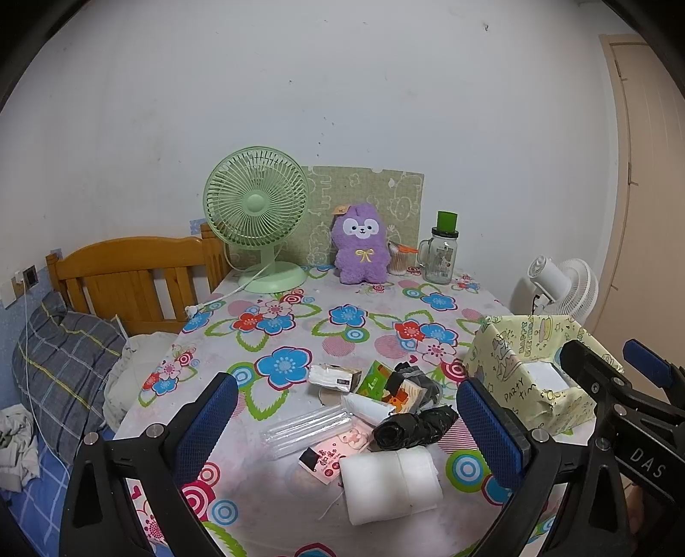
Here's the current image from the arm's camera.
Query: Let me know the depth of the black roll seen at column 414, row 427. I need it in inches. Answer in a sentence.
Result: Measured from the camera, the black roll seen at column 414, row 427 is 8.1 inches away.
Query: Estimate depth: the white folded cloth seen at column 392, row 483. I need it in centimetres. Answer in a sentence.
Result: Along the camera's viewing axis, the white folded cloth seen at column 392, row 483 is 18.0 centimetres out.
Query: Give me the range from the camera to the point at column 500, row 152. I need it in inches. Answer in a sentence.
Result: The point at column 500, row 152 has a depth from the camera of 26.5 inches.
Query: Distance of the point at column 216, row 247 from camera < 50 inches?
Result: Yes.
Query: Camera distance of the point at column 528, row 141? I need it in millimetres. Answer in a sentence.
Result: The camera sees the point at column 528, row 141 at a depth of 655 millimetres.
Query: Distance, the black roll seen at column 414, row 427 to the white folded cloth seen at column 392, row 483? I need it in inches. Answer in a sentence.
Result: A straight line from the black roll seen at column 414, row 427 to the white folded cloth seen at column 392, row 483 would be 2.3 inches long.
